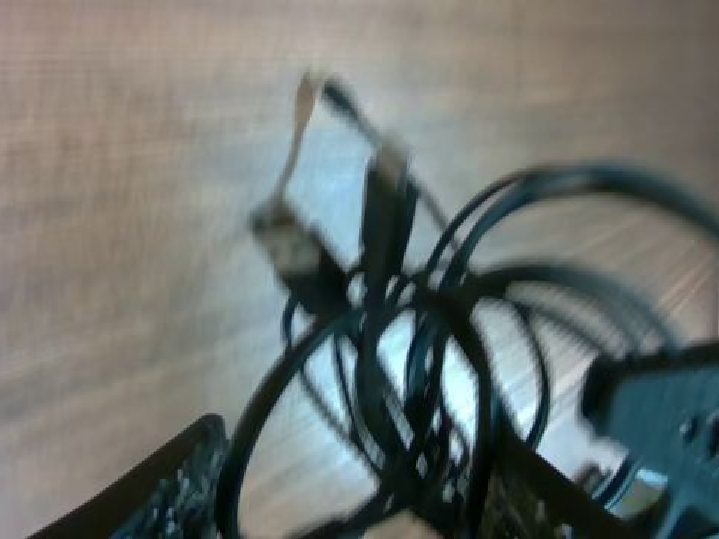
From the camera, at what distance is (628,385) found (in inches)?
3.95

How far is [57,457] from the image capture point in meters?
0.172

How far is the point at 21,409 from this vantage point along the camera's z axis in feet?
0.537

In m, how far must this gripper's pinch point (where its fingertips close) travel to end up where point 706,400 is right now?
0.071

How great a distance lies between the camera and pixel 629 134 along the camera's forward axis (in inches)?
17.29

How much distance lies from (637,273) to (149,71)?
47.5 cm

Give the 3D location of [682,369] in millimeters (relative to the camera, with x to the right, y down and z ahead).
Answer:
(66, 20, 98)

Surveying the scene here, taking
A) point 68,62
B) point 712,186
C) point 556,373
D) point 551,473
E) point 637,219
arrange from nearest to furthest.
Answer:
point 551,473 < point 68,62 < point 556,373 < point 637,219 < point 712,186

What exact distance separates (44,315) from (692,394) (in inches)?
7.42

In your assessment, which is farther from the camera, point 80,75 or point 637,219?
point 637,219

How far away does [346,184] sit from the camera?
0.794ft

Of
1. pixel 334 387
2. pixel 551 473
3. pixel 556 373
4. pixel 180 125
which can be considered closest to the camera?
pixel 551 473

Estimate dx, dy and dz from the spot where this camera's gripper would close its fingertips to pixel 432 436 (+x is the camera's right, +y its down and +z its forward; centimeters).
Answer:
(2.0, 1.0, 3.3)

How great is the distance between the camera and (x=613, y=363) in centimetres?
10.6

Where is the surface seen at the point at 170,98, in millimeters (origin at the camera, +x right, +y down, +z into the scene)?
(-72, -65, 184)

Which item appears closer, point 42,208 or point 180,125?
point 42,208

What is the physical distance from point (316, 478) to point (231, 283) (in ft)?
0.377

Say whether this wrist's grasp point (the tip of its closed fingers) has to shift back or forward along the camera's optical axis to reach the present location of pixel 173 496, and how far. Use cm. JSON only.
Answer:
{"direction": "back", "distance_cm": 2.7}

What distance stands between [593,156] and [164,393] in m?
0.370

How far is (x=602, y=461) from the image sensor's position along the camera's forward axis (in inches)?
18.98

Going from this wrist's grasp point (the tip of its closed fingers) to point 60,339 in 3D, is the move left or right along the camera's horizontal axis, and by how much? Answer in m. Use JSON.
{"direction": "left", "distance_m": 0.104}

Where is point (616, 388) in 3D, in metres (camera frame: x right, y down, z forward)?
(0.054, 0.025, 0.101)

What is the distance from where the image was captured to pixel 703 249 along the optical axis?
0.610 metres

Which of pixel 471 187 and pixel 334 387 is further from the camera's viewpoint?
pixel 471 187

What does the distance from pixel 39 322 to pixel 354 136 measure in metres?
0.156

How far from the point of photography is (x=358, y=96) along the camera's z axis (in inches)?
9.46

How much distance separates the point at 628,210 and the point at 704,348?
40.0cm
